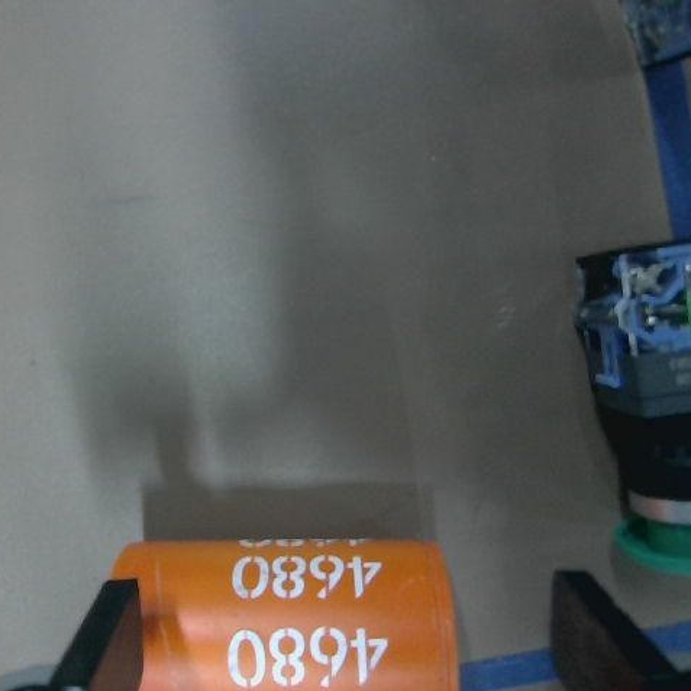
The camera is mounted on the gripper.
### Which horizontal and vertical shift centers the end effector on the green button @ 681,419?
a: 8 cm left, 4 cm up b: 8 cm left, 4 cm down c: 8 cm right, 4 cm down d: 8 cm right, 4 cm up
d

### What is the depth value of the green button @ 681,419?
a: 10 cm b: 16 cm
b

### Is the fingertip distance to the labelled orange cylinder @ 286,617 shorter than 4 cm?
a: No b: Yes
b

